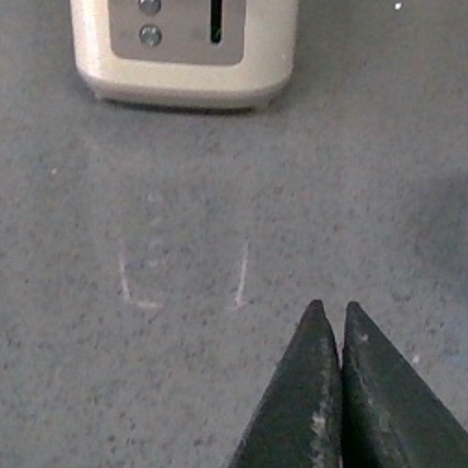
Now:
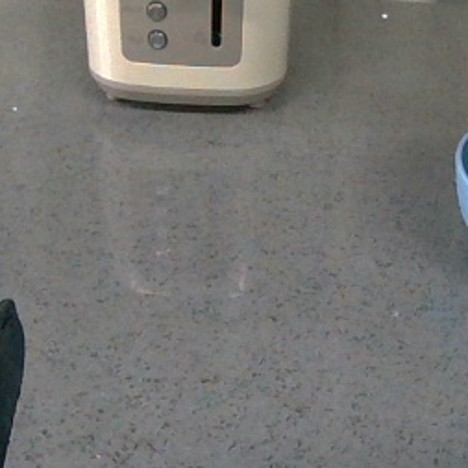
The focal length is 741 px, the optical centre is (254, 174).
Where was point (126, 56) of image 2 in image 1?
[116, 53]
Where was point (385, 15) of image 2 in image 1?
[399, 5]
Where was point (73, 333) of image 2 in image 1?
[48, 382]
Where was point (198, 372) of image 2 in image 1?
[191, 432]
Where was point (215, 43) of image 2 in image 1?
[214, 40]
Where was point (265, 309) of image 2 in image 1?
[268, 353]
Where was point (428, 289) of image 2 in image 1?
[452, 329]
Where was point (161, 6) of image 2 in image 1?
out of view
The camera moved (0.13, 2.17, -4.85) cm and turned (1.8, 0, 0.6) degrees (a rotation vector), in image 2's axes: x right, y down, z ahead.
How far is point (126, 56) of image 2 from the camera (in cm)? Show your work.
Same point in image 1: (116, 53)
Lens distortion: small
Without the rotation = (116, 53) rotated by (-1.8, 0, -0.6) degrees = (116, 78)
Shift in y = 78 - 56 = 22 px
Pixels from centre = 78 - 174 = -96 px
Depth = (focal length · move down - pixels from centre · move ahead) / shift = (741 · 2.17 - (-96) · (-4.85)) / 22 = (1607.97 - 465.6) / 22 = 1142.37 / 22 = 51.9 cm
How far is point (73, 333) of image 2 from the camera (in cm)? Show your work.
Same point in image 1: (48, 382)
Lens distortion: small
Without the rotation = (48, 382) rotated by (-1.8, 0, -0.6) degrees = (48, 410)
Shift in y = 410 - 333 = 77 px
Pixels from centre = 410 - 174 = 236 px
Depth = (focal length · move down - pixels from centre · move ahead) / shift = (741 · 2.17 - 236 · (-4.85)) / 77 = (1607.97 - (-1144.6)) / 77 = 2752.57 / 77 = 35.7 cm
